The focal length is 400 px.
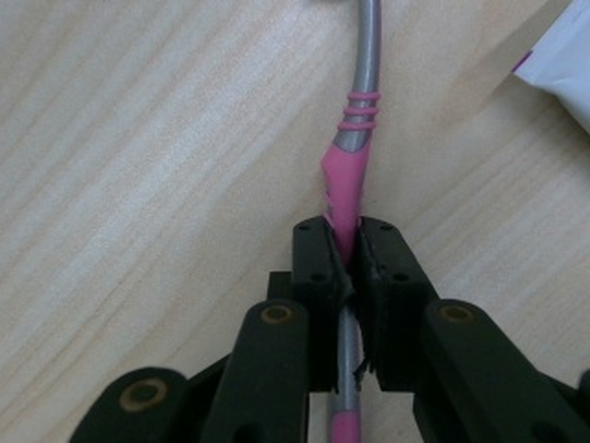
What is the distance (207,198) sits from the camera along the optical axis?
0.354ft

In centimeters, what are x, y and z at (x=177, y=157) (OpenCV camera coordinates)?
(-3.1, -1.7, 10.6)

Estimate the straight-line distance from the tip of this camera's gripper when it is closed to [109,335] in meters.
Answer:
0.071

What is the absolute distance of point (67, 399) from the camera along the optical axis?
0.393 ft

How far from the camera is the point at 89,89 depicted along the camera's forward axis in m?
0.104

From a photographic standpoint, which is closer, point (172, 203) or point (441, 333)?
point (441, 333)

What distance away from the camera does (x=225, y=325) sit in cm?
11.4

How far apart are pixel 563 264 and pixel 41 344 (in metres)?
0.149

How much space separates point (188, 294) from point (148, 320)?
14 mm

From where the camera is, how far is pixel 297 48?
0.101m

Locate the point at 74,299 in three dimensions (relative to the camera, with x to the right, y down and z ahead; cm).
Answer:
(-6.2, 2.2, 11.4)

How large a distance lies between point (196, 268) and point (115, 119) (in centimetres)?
4.4

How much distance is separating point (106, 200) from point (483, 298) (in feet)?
0.351

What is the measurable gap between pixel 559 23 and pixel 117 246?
123 mm

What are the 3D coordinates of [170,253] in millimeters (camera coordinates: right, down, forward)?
(-34, 9, 111)

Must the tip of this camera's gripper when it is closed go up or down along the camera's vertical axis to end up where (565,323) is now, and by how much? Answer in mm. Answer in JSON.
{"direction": "down", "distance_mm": 22}

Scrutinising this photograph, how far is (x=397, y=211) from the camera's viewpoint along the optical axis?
4.20 inches

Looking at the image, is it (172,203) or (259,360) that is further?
(172,203)

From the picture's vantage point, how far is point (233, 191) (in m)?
0.107

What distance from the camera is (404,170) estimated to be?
105mm

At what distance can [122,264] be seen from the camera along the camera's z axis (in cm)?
11.2

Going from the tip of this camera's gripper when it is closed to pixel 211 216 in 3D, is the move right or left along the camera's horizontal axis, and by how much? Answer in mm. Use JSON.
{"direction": "left", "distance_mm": 36}

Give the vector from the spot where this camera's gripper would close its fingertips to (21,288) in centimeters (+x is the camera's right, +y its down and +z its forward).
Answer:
(-9.0, 1.1, 0.1)

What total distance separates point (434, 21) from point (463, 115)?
24 millimetres
